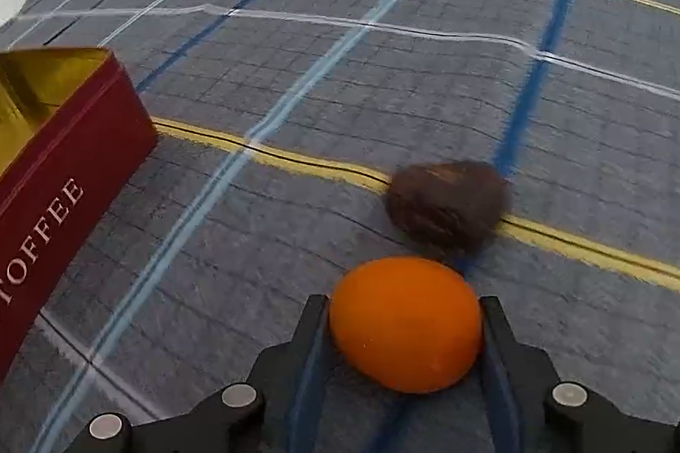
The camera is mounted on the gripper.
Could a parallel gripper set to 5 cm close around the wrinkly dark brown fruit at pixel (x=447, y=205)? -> Yes.
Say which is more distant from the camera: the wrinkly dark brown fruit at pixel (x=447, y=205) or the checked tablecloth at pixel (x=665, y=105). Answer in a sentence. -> Of the wrinkly dark brown fruit at pixel (x=447, y=205) and the checked tablecloth at pixel (x=665, y=105), the more distant from the viewpoint is the checked tablecloth.
